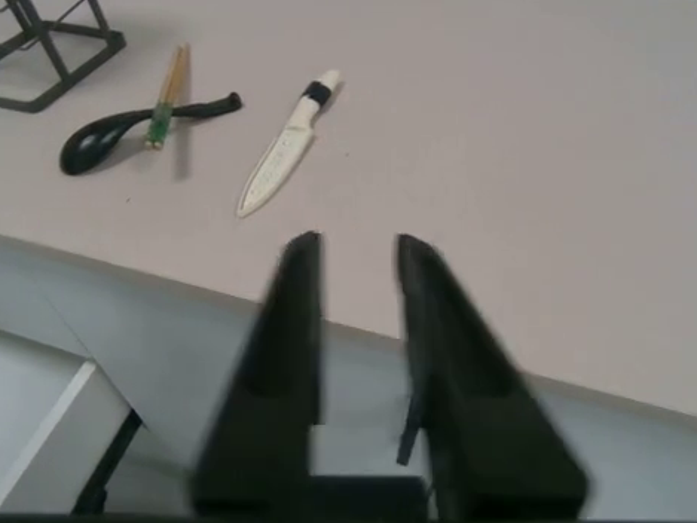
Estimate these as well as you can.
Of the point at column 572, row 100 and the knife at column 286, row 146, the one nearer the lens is the knife at column 286, row 146.
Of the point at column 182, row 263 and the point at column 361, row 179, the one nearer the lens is the point at column 182, row 263.
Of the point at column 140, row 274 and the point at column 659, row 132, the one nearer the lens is the point at column 140, row 274.
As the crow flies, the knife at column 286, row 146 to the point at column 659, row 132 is 35.1 centimetres.
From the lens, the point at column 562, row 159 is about 45.3 centimetres away.
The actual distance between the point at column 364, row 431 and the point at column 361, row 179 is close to 24.5 centimetres.
